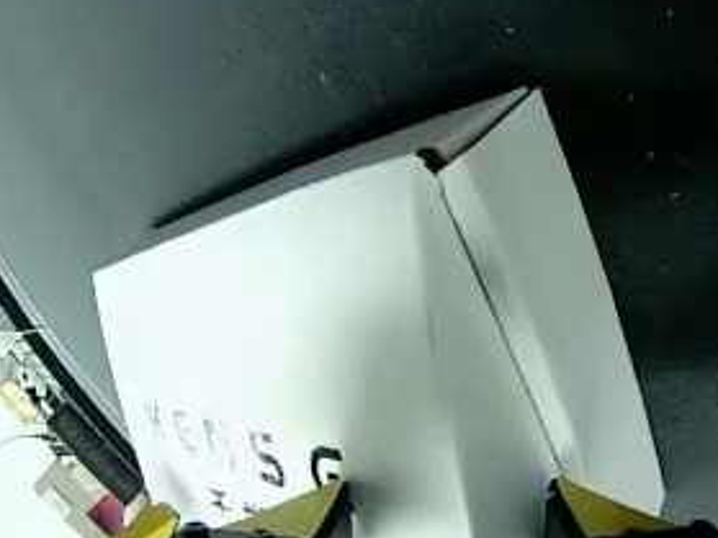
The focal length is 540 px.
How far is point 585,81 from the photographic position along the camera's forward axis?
3.75 inches

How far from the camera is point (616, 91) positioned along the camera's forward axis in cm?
9.3

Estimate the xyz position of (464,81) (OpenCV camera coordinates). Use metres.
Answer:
(0.022, -0.041, 0.112)

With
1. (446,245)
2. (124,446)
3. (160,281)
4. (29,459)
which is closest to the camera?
(446,245)

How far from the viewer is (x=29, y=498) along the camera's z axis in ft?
9.080

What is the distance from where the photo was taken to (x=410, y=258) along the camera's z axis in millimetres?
87

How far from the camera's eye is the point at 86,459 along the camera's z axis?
1252 millimetres

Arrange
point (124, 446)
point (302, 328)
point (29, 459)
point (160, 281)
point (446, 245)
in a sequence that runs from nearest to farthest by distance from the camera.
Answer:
point (446, 245), point (302, 328), point (160, 281), point (124, 446), point (29, 459)

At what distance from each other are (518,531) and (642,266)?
0.065 m

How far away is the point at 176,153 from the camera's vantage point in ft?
0.649

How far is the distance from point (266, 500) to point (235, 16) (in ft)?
0.443

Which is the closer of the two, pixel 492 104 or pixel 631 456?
pixel 492 104

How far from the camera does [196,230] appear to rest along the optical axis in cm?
13.3

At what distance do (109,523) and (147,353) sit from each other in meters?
3.322

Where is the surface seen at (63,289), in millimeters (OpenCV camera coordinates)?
(-273, 15, 444)

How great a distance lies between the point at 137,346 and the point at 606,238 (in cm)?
16.0

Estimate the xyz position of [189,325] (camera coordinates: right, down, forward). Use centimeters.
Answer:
(-4.8, 1.5, 14.8)

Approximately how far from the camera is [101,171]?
25.1 cm

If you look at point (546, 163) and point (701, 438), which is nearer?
point (546, 163)

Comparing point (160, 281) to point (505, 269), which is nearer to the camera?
point (505, 269)

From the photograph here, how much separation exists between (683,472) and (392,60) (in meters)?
0.146

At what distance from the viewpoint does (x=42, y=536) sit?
2722 millimetres

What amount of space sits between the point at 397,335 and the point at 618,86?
0.064 meters
